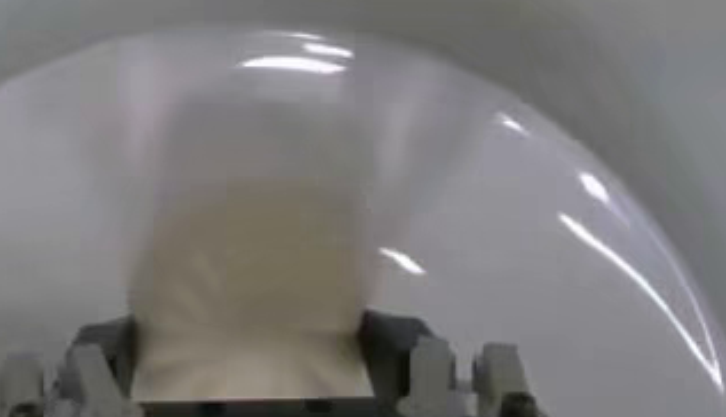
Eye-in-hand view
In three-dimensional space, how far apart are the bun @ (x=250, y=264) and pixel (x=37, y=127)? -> 7.7 cm.
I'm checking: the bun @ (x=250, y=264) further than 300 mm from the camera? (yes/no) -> No.
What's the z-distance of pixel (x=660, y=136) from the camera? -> 28.1 cm.
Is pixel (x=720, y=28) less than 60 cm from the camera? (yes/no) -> Yes.
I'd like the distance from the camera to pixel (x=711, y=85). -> 28.5 cm.
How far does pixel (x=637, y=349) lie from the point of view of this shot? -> 25.9 cm.
